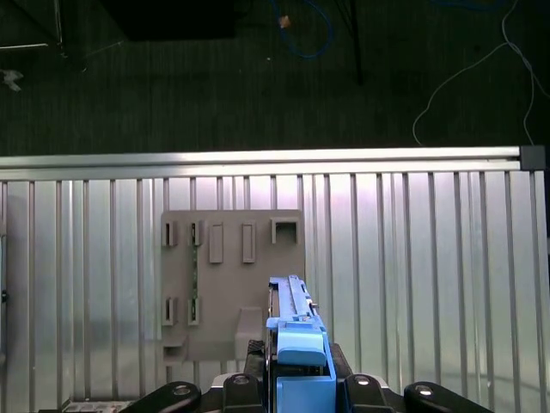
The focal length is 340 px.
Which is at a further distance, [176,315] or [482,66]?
[482,66]

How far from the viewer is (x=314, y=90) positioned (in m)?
1.32

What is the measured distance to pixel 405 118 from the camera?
1.34m

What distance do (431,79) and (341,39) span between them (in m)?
0.40

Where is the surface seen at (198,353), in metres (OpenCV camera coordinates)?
(-0.111, 0.205, 0.488)

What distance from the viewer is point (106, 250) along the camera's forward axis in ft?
1.62

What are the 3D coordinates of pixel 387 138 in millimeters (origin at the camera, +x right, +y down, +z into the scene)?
(438, -282, 1329)

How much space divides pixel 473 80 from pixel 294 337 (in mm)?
1580

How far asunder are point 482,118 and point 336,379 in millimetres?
1542

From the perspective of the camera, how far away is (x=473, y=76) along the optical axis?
1.36 m

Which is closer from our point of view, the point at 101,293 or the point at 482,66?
the point at 101,293

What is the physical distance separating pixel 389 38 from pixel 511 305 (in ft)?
3.89

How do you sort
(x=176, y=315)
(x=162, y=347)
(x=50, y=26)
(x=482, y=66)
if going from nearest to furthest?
(x=162, y=347)
(x=176, y=315)
(x=50, y=26)
(x=482, y=66)

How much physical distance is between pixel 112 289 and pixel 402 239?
436 millimetres

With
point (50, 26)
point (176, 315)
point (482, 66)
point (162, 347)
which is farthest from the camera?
point (482, 66)

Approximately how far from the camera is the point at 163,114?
1.29 m

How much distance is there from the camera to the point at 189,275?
48.9cm

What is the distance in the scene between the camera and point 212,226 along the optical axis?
485 millimetres

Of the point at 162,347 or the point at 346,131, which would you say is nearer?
the point at 162,347

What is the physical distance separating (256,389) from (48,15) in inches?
65.54

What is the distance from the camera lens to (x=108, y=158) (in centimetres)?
49.7

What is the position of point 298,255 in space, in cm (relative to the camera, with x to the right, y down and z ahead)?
(3.4, 6.4, 49.6)

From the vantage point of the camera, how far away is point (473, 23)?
137.4 centimetres
